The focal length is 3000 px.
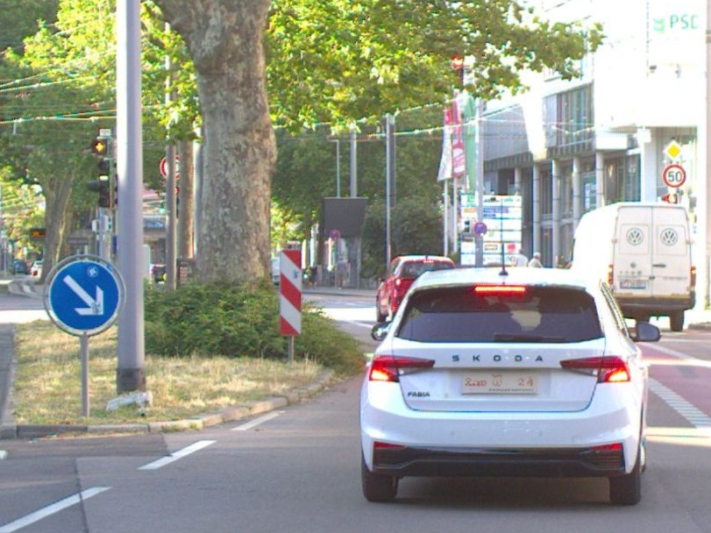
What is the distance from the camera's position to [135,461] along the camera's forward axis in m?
21.7

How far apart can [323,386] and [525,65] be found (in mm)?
18805

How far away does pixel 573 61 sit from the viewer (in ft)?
156

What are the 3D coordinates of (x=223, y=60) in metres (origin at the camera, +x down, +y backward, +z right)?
(-2.57, -37.85, -1.65)

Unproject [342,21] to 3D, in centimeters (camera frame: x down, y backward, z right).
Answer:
(-355, -4382, -19)

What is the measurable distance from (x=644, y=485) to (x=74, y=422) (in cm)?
816

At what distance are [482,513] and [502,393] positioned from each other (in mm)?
767

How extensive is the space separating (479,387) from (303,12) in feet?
89.4

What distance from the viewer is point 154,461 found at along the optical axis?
2175 centimetres

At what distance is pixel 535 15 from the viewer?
48331 millimetres

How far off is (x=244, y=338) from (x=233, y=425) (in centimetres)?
1082

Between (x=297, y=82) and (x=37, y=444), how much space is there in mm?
22326

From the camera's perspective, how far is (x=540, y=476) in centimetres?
1743

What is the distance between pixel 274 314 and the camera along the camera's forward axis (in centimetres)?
3666

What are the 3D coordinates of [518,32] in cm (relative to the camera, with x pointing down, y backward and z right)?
(-372, -4828, 262)

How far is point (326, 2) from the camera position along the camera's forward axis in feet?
145

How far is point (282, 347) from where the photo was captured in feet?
119

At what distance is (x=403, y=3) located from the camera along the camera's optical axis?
45.3 meters
